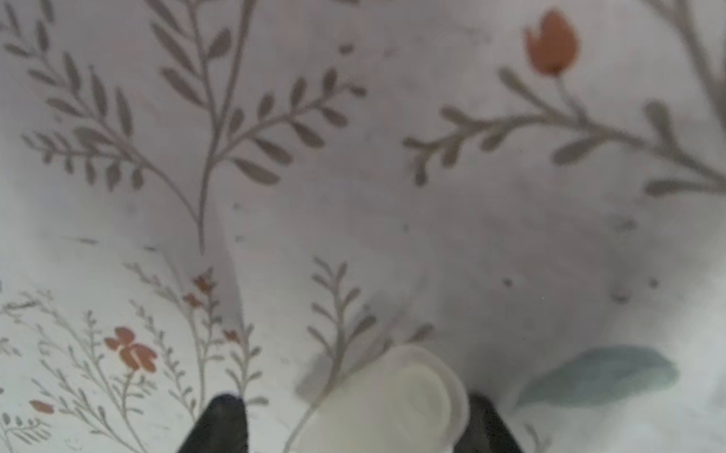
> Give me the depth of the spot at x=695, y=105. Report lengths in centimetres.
It's 5.6 centimetres away.
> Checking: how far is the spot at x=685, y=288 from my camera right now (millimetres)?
Maybe 72 millimetres.
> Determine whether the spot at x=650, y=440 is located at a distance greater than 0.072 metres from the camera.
yes
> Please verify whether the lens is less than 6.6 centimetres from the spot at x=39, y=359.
no
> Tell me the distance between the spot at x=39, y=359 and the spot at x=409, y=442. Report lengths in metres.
Close to 0.102 metres.
